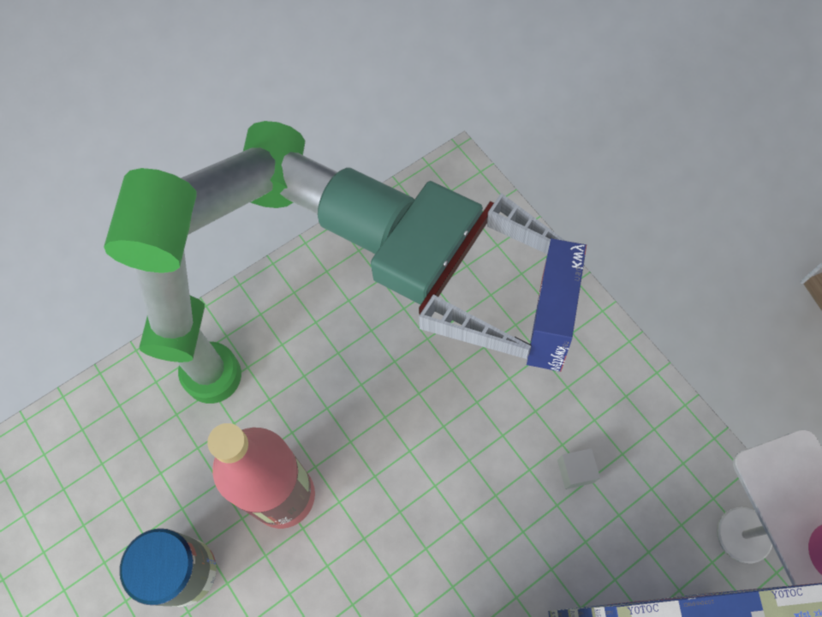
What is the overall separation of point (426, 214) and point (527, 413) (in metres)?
0.382

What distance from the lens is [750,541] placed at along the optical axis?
35.34 inches

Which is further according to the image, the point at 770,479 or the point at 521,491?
the point at 521,491

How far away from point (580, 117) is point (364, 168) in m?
0.593

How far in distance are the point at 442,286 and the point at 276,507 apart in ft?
0.966

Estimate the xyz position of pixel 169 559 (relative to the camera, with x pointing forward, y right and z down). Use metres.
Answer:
(0.795, -0.243, 0.252)

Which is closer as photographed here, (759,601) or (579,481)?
(759,601)

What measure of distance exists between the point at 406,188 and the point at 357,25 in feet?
4.295

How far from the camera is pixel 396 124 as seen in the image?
2.093m

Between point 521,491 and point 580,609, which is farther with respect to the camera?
point 521,491

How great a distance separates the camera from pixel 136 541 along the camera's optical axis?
0.801m

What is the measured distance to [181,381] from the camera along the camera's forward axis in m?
0.942

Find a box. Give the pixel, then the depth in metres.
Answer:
[556,305], 0.606 metres

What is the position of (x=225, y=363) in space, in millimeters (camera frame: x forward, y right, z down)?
(949, -223, 66)

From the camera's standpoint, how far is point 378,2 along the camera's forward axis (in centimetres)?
224.3

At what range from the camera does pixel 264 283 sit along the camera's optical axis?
1025mm

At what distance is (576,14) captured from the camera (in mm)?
2225

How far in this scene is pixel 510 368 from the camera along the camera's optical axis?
38.65 inches
